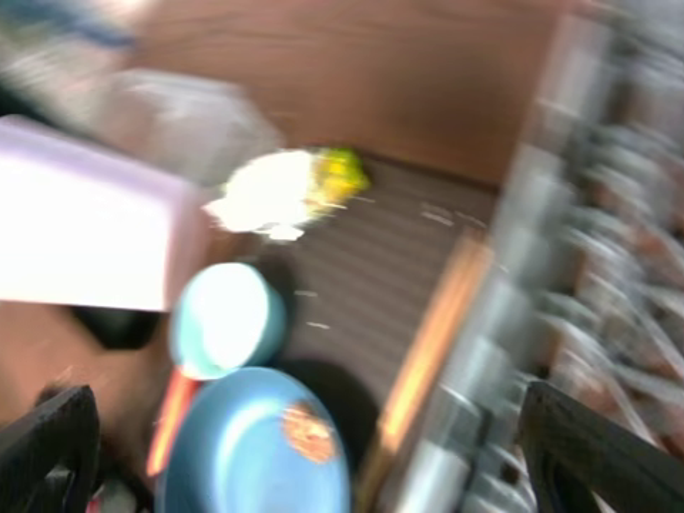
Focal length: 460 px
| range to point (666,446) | 0.286 meters |
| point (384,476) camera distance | 0.367 meters |
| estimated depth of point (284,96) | 0.599 meters |
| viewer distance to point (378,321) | 0.418 meters |
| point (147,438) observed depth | 0.526 meters |
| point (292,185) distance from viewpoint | 0.493 meters |
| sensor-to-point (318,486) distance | 0.392 meters |
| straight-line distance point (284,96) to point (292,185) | 0.172 meters |
